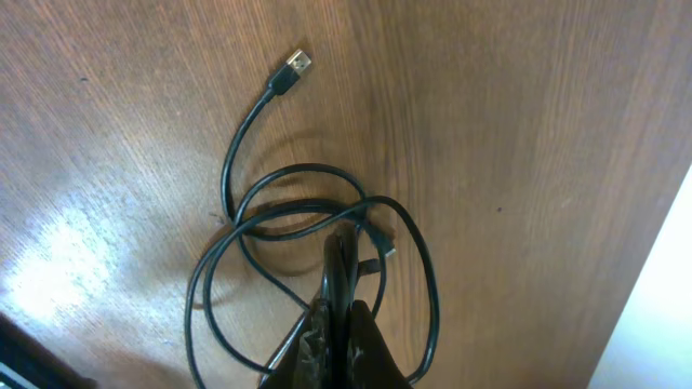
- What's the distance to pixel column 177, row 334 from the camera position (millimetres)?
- Pixel column 177, row 334 sits about 331 mm away.
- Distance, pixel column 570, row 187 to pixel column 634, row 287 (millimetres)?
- approx 351 mm
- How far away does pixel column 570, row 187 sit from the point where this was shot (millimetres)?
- The camera is 400 mm from pixel column 570, row 187.
